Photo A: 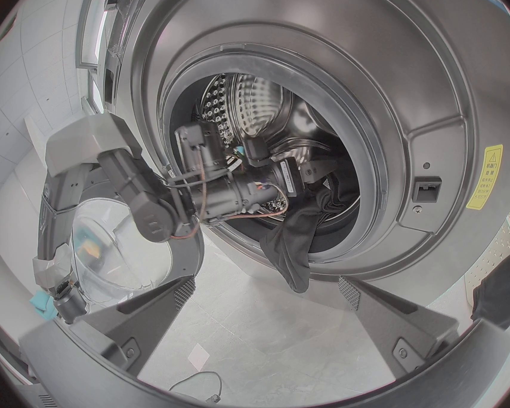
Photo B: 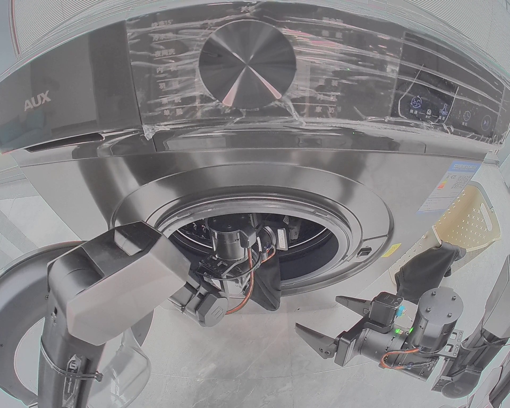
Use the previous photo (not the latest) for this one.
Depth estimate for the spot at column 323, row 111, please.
8.5 centimeters
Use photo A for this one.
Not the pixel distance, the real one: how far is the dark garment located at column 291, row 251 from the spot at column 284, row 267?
3.3 centimeters
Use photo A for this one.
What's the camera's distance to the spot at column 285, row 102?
33.9 centimeters
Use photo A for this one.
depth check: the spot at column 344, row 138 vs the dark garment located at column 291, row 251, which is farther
the dark garment located at column 291, row 251
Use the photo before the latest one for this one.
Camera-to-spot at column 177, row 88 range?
12.8 centimeters
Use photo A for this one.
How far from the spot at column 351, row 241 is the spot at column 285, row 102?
34.9 centimeters
